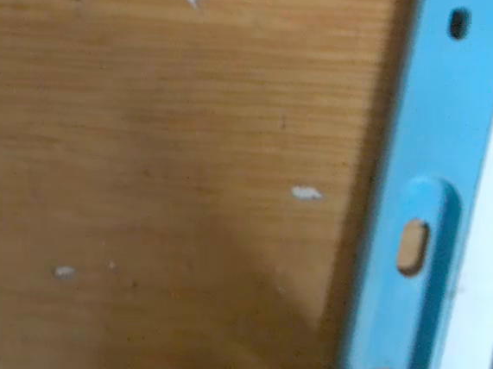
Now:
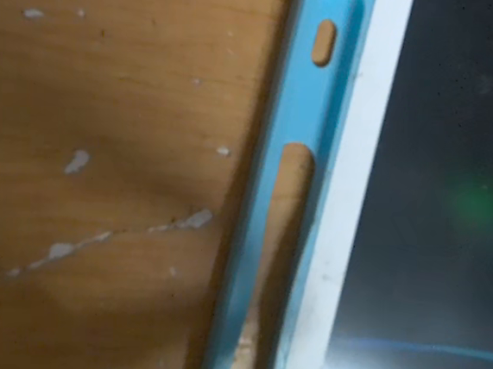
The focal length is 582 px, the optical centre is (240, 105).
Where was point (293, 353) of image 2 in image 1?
out of view
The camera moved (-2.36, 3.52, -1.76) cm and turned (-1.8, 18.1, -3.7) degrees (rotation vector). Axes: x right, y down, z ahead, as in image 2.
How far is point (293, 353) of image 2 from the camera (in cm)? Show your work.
In image 1: out of view, so can't triangulate
Estimated depth ~ 12.0 cm
